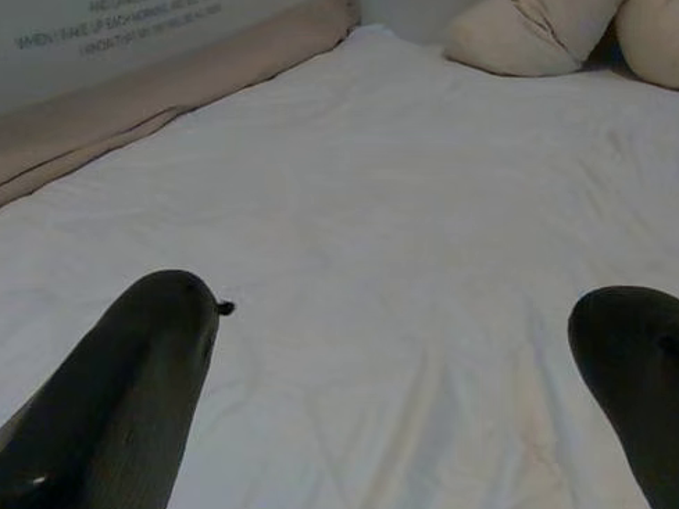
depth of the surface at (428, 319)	418 mm.
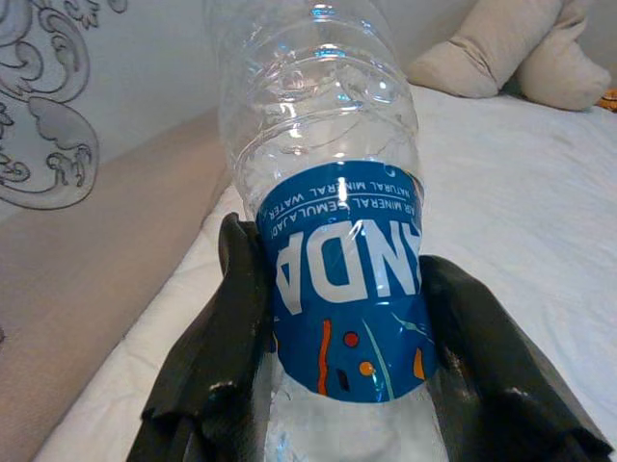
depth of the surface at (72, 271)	258 mm.
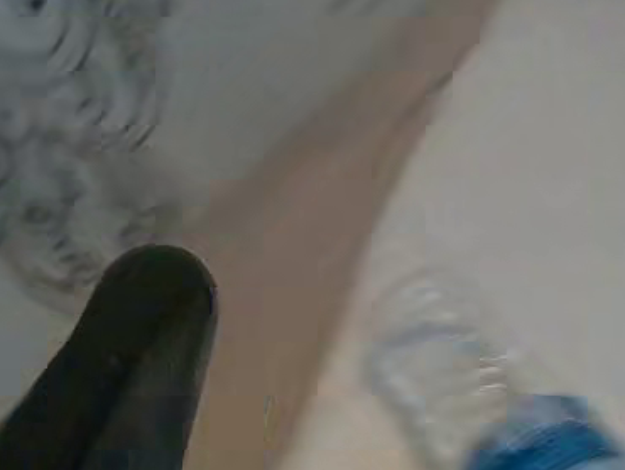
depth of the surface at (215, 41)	393 mm.
